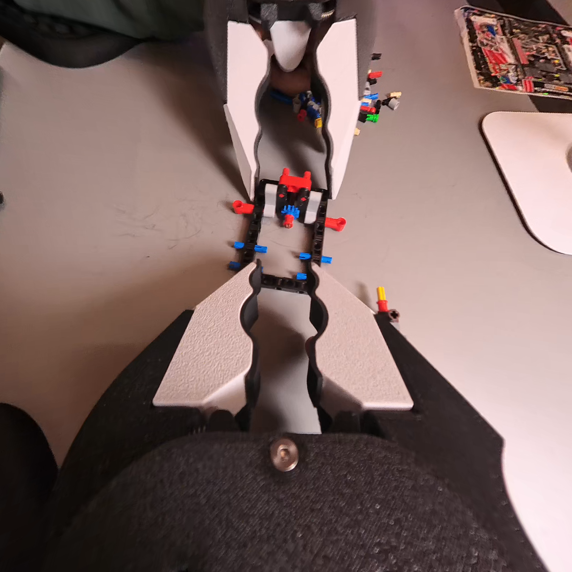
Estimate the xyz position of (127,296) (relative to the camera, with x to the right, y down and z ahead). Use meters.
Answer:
(-0.108, 0.007, 0.163)

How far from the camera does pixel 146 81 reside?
23.9 cm

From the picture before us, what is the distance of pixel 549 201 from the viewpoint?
0.707ft

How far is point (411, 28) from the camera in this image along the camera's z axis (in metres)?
0.31

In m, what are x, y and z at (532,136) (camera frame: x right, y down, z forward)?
(0.251, -0.152, 0.244)

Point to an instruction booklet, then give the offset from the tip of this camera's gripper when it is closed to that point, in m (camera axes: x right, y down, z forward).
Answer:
(520,52), offset (0.296, -0.280, 0.151)

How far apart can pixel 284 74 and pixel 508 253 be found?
0.23 m

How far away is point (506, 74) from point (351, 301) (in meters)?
0.40

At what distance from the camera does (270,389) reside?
0.15 meters

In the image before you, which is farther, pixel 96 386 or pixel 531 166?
pixel 531 166

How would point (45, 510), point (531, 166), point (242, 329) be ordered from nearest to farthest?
point (242, 329), point (45, 510), point (531, 166)

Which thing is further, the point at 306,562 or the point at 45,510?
the point at 45,510

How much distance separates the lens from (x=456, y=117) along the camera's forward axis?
25.2 cm

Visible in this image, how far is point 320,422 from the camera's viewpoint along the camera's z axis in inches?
5.70

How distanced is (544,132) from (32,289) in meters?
0.47

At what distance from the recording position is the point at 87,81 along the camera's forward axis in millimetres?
233

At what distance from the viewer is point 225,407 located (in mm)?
67

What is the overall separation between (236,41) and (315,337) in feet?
0.59
